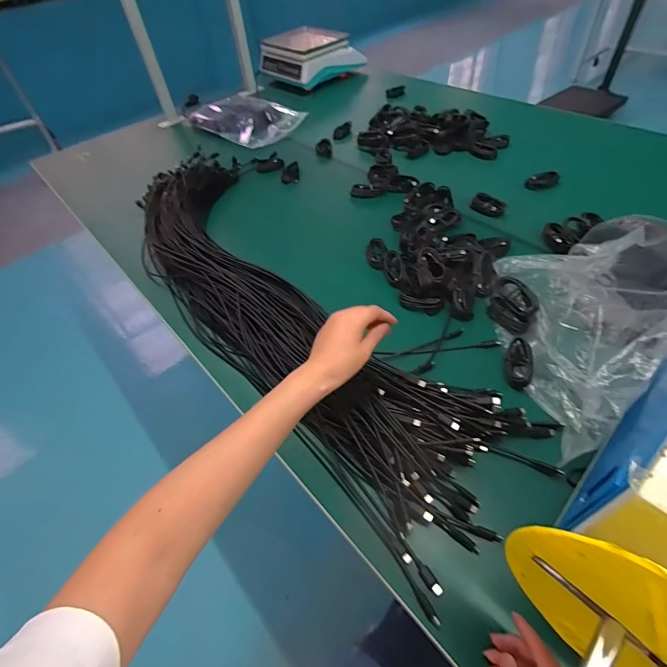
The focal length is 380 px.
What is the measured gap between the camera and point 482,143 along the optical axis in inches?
37.57

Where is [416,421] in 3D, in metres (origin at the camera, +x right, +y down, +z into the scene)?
(0.104, 0.111, 0.476)

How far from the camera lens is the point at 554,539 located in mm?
233

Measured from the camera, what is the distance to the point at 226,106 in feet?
4.03

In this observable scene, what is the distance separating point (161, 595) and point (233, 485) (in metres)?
0.09

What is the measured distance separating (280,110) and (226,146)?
0.20 m

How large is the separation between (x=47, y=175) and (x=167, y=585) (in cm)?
125.8

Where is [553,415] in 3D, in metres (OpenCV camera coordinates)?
(0.291, 0.108, 0.503)

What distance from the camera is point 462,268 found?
662 millimetres

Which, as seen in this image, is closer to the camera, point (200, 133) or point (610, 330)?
point (610, 330)

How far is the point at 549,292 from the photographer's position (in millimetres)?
597

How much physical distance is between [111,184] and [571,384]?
1.40m

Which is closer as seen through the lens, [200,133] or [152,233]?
[152,233]

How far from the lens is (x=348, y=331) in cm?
41.9

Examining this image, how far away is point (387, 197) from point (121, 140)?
3.064ft

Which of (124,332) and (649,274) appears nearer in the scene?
(649,274)

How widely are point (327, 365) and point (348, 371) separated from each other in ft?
0.09

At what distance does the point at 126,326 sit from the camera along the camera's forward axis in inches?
97.88

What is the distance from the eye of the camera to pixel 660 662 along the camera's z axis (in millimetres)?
226

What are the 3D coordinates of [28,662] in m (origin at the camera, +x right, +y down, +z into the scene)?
(-0.166, 0.179, 0.207)

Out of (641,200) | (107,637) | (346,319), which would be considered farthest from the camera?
(641,200)

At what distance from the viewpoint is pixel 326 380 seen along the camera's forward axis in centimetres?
40.1

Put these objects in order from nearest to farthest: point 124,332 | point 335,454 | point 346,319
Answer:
point 346,319 < point 335,454 < point 124,332
